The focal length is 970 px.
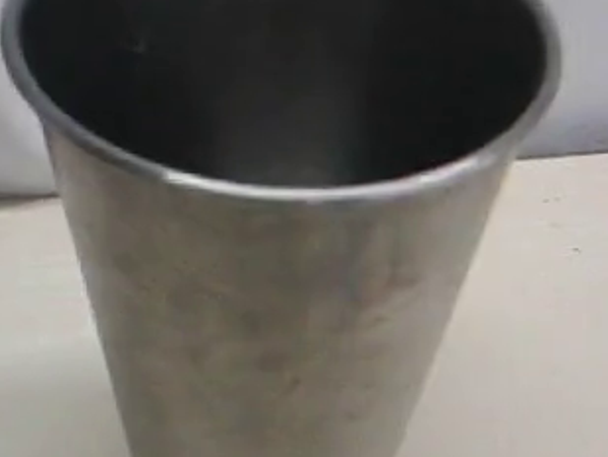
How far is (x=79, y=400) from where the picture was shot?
279mm

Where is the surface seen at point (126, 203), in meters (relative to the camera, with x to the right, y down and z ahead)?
(-0.025, -0.003, 0.137)

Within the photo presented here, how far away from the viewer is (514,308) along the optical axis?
0.313m

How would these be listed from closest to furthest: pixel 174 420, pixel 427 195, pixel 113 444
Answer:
pixel 427 195 < pixel 174 420 < pixel 113 444

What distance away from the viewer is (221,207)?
0.427 feet

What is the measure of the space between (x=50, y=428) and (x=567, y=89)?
0.211m

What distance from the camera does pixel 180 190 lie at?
0.426 ft

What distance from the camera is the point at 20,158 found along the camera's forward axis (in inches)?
12.68

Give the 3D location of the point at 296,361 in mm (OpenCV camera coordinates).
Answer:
(-1, 22, 157)

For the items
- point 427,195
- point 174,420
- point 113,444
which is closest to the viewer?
point 427,195

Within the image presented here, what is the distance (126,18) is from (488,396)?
0.163 meters

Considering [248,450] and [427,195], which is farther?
[248,450]

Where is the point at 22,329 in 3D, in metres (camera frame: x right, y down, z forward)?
(-0.086, 0.031, 0.297)

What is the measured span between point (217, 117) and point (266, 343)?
0.068 m

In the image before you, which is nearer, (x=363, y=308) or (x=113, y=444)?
(x=363, y=308)

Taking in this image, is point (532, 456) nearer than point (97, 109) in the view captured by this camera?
No

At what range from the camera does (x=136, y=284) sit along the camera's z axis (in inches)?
5.99

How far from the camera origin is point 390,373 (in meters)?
0.172

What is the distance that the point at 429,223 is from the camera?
0.140m

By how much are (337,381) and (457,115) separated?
5.5 centimetres

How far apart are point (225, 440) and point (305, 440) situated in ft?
0.049

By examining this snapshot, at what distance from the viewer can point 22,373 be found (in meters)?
0.285
